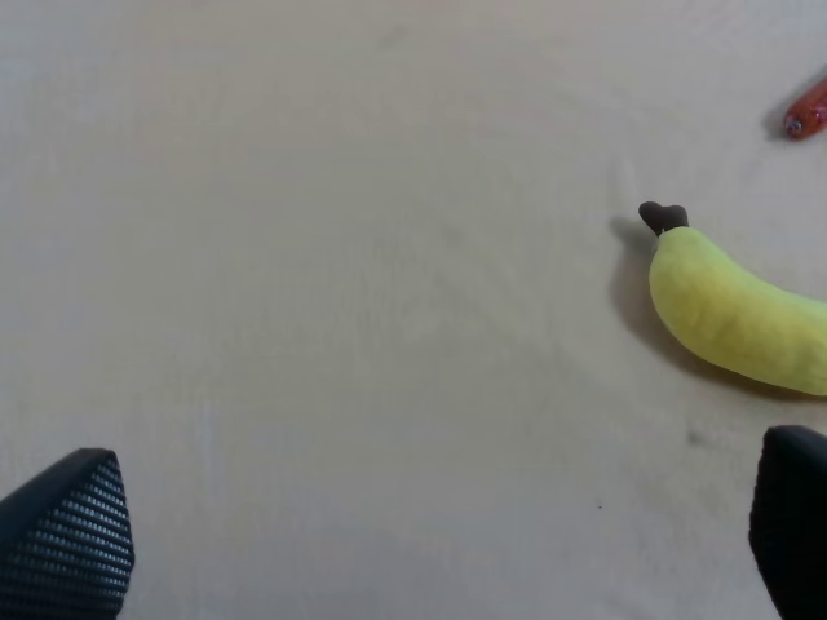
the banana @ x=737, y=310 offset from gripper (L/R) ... right 16 centimetres
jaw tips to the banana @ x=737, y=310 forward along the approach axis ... 26 centimetres
